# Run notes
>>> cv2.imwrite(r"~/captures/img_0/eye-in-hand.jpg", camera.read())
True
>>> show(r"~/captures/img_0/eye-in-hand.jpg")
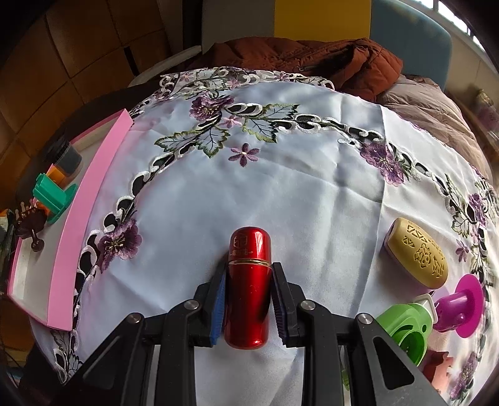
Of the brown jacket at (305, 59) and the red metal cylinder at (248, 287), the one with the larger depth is the brown jacket.
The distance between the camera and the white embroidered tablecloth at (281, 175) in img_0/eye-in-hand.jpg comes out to 6 inches.
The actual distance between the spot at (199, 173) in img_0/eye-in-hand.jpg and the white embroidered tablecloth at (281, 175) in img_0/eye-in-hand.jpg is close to 3 inches.
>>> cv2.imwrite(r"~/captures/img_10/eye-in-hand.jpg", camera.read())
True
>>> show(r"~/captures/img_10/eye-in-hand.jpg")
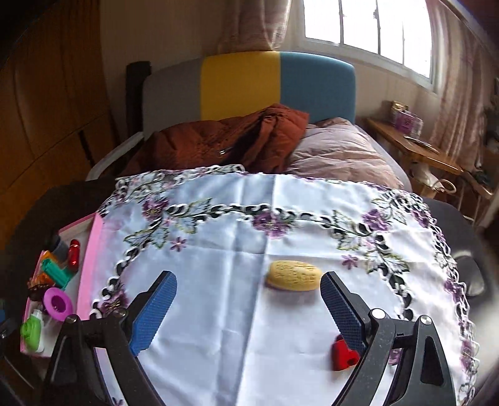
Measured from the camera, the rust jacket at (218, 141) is 25 inches away.
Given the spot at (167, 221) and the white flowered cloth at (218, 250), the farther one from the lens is the spot at (167, 221).
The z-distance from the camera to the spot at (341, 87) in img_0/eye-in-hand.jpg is 14 inches.
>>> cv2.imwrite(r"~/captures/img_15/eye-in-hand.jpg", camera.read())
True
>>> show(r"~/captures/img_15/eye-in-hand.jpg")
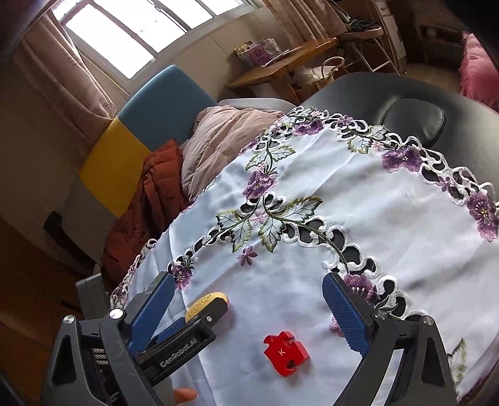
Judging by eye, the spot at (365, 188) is 8 inches from the camera.
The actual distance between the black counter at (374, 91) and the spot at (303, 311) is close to 17 inches.
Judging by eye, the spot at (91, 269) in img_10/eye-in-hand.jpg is 9 inches from the camera.
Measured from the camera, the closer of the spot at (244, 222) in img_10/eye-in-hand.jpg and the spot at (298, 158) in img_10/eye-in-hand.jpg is the spot at (244, 222) in img_10/eye-in-hand.jpg.
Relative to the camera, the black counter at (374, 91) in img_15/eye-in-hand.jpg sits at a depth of 11 inches.
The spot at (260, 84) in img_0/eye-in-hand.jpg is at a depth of 10 inches.
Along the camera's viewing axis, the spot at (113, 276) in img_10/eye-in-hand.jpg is 10 inches out.
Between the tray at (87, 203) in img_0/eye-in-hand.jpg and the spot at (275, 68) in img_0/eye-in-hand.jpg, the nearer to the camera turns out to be the tray at (87, 203) in img_0/eye-in-hand.jpg.
